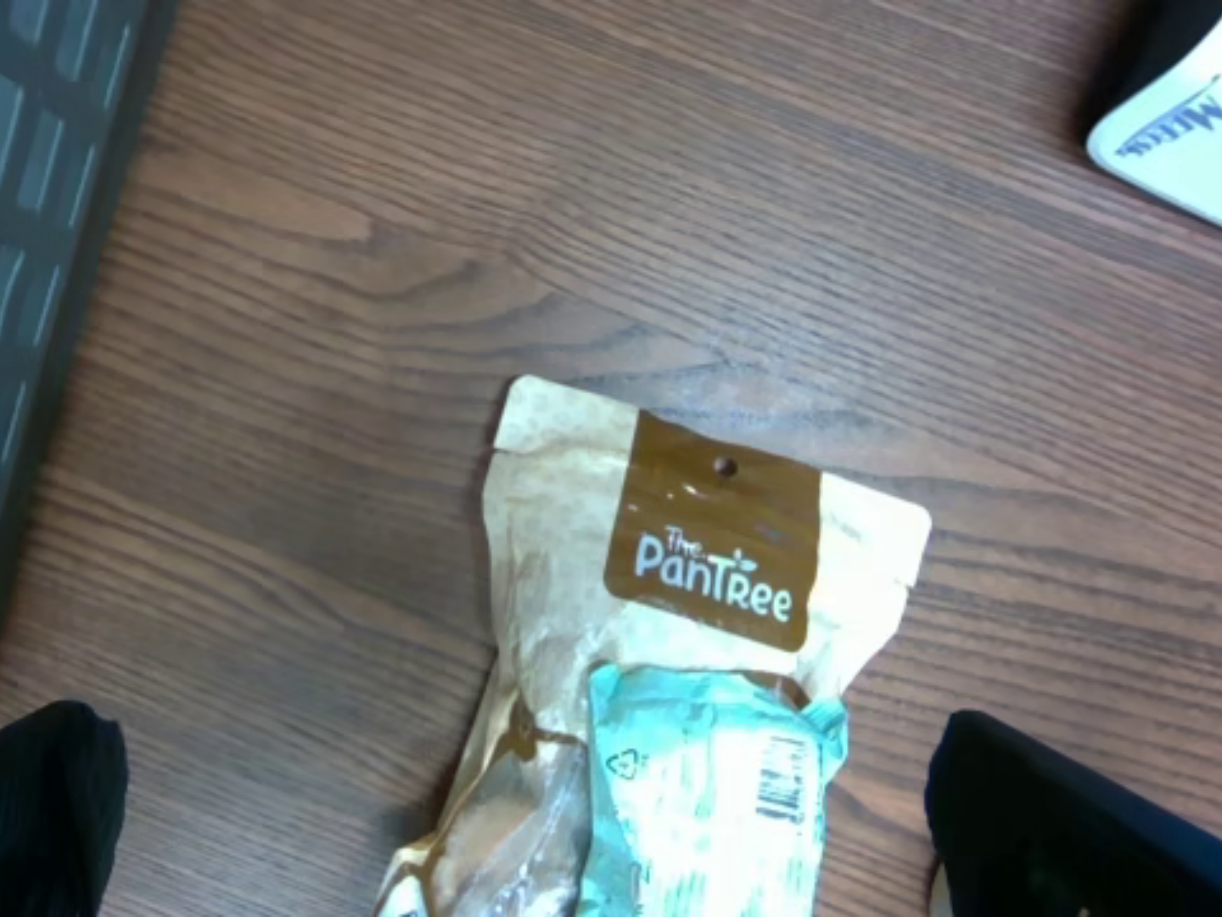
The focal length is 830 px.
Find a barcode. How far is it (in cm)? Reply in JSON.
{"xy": [780, 790], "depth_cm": 23.6}
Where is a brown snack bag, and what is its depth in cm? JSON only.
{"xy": [691, 556], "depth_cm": 25.8}
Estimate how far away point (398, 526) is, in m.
0.291
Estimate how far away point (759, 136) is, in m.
0.285
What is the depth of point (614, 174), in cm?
28.6
